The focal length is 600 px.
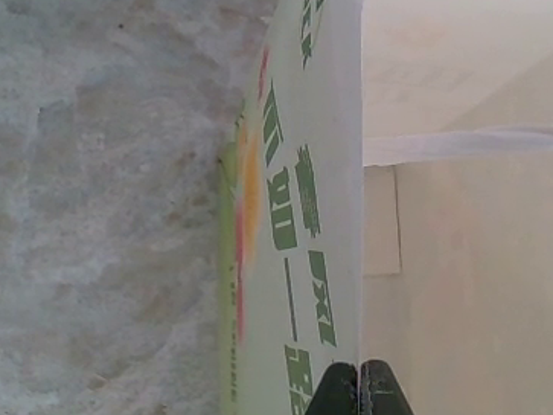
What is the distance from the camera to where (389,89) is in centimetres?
25.5

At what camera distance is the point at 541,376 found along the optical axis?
0.738ft

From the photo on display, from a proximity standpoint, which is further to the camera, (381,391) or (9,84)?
(9,84)

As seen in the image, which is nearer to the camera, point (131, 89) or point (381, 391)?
point (381, 391)

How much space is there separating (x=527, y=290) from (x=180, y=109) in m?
0.216

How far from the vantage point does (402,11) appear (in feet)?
0.640

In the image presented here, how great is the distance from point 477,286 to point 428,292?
0.040 meters

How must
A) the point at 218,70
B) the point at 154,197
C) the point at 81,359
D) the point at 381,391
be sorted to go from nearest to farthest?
1. the point at 381,391
2. the point at 81,359
3. the point at 154,197
4. the point at 218,70

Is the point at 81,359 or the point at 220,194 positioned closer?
the point at 81,359

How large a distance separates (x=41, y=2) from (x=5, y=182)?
10.4 centimetres

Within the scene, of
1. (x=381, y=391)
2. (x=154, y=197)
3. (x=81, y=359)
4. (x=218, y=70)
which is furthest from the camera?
(x=218, y=70)

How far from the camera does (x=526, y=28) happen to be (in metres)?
0.202

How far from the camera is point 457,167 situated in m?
0.294

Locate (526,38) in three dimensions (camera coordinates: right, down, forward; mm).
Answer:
(92, -62, 209)

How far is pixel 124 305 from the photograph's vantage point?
0.323 m

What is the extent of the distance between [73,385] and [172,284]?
6.7 cm

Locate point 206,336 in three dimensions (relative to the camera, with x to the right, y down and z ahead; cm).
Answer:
(-3.7, 6.9, 33.0)

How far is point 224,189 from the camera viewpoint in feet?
1.114

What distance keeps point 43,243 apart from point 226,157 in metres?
0.104

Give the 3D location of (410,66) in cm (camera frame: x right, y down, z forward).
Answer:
(5.4, -5.6, 23.3)

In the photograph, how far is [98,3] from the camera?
1.157 ft

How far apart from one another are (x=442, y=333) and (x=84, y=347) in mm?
180

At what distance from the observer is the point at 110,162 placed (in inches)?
13.25
